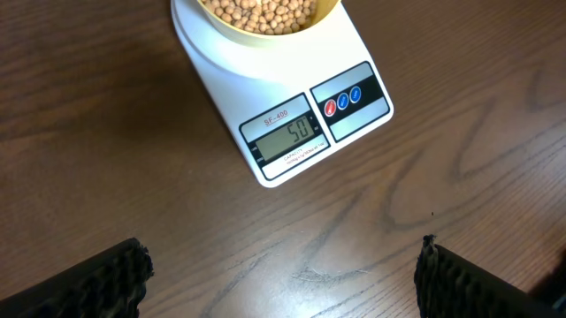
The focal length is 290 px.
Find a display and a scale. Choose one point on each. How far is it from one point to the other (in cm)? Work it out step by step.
Display: at (295, 132), depth ~ 25.4 cm
Scale: at (299, 95), depth ~ 25.5 cm
Difference in the image plane ~ 3.2 cm
Depth difference = 25.5 - 25.4 = 0.1 cm
Straight-line distance = sqrt(difference in the image plane**2 + depth difference**2) = sqrt(3.2**2 + 0.1**2) = 3.2 cm
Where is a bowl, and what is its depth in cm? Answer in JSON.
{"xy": [250, 39], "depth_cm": 20.1}
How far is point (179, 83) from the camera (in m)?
0.257
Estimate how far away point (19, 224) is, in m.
0.222
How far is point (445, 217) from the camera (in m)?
0.298
